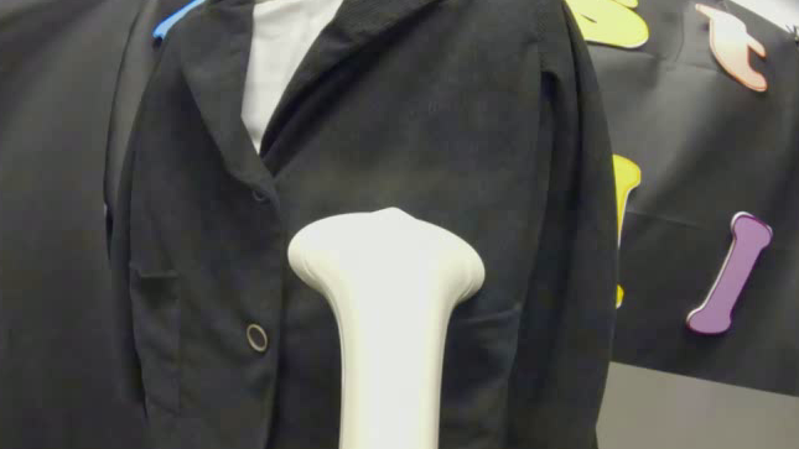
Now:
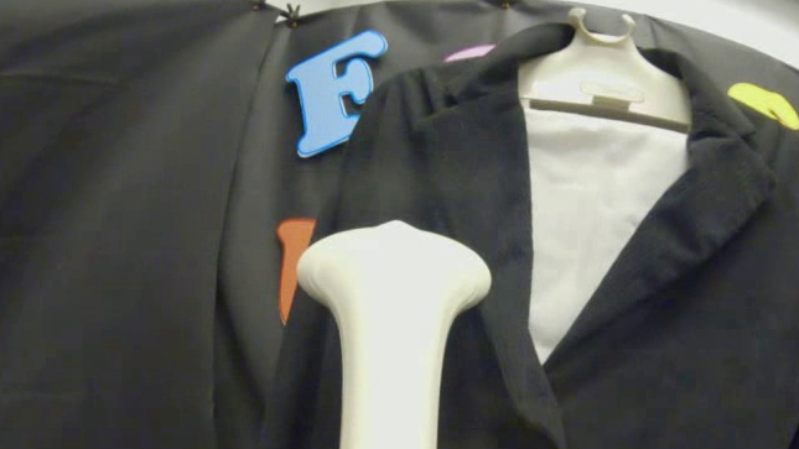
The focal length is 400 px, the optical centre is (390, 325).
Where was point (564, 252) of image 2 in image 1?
[269, 78]
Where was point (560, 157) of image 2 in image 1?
[275, 23]
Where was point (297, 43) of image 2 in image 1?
[164, 6]
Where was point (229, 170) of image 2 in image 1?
[107, 119]
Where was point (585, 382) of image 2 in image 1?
[285, 157]
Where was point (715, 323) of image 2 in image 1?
[384, 89]
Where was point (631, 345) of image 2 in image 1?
[313, 122]
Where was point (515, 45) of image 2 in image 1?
out of view
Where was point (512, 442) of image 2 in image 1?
[242, 216]
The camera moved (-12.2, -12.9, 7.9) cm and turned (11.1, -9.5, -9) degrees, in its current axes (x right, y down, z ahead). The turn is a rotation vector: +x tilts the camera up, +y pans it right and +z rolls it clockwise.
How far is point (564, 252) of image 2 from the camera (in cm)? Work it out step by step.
Same point in image 1: (269, 78)
Lens distortion: too large to triangulate
Estimated depth ≈ 22.0 cm
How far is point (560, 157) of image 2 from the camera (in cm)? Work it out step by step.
Same point in image 1: (275, 23)
Lens distortion: too large to triangulate
Estimated depth ≈ 21.6 cm
